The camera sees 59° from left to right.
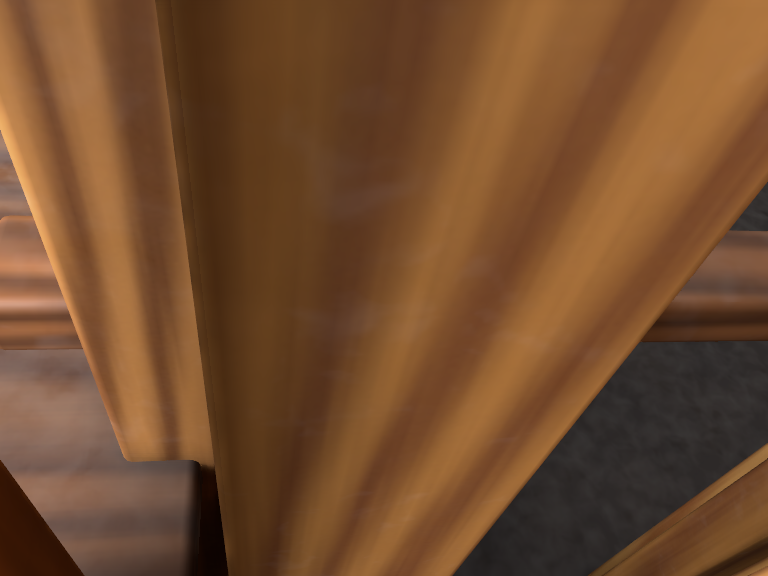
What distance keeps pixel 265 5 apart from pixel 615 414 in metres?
1.56

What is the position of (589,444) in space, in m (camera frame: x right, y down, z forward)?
(0.455, 0.346, 1.487)

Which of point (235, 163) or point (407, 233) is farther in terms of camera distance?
point (407, 233)

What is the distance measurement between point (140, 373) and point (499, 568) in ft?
3.48

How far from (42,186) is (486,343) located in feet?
0.68

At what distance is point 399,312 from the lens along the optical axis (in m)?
0.22

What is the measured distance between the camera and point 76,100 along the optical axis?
265 mm

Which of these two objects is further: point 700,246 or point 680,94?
point 700,246

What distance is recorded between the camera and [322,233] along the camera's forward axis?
18.3cm

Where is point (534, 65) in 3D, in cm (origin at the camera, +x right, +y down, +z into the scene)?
(3.3, -4.9, 14.7)

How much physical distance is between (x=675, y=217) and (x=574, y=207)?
0.03 metres

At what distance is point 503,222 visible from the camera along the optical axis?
18.7 centimetres

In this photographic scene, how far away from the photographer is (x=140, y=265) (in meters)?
0.35

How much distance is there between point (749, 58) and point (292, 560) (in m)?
0.37

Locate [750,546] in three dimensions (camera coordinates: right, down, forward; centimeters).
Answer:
(40.0, 28.2, 73.4)

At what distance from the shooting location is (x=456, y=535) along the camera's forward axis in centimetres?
41.3

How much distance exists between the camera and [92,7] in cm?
23.6

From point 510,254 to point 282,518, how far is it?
225mm

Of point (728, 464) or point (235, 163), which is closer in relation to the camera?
point (235, 163)

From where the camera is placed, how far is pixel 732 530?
29.62 inches

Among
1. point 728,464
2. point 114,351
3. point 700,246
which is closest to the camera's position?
point 700,246

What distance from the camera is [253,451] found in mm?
287

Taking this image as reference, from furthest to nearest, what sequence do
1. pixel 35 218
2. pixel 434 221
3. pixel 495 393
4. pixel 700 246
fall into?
pixel 35 218 > pixel 495 393 > pixel 700 246 > pixel 434 221
